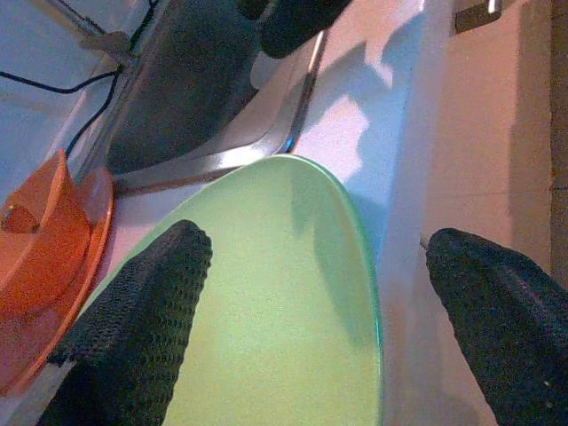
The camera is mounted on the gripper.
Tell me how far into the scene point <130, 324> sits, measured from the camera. 2.5 inches.
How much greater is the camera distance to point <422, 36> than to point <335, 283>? 2.3 inches.
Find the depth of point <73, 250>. 12.7 inches.
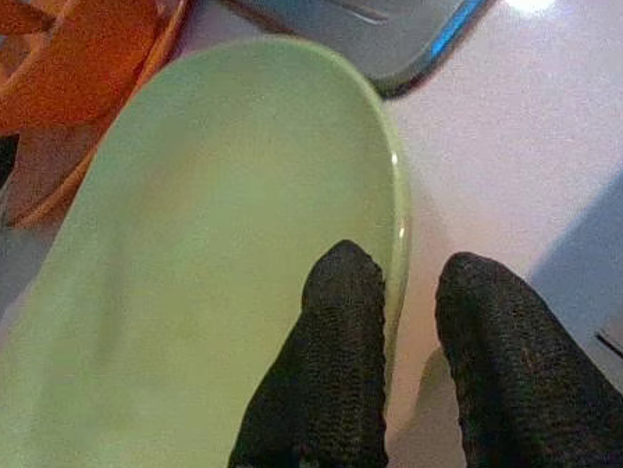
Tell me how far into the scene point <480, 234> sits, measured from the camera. 5.0 inches.
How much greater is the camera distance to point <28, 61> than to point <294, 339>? 7.5 inches.
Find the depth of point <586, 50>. 5.0 inches.
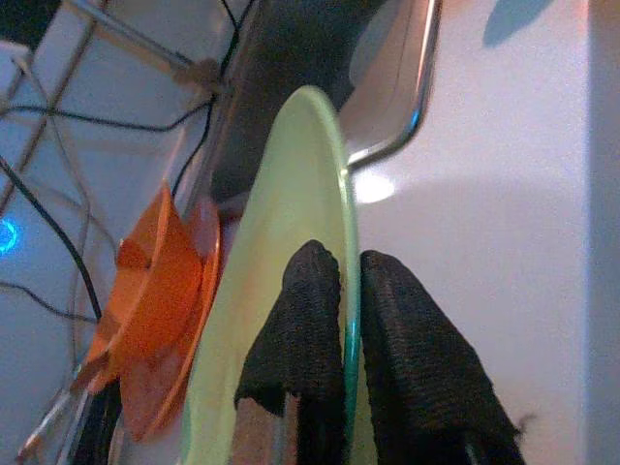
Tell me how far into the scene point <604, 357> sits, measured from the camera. 4.2 inches.
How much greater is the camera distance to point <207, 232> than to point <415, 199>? 8.4 inches.
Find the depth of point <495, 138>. 5.9 inches.
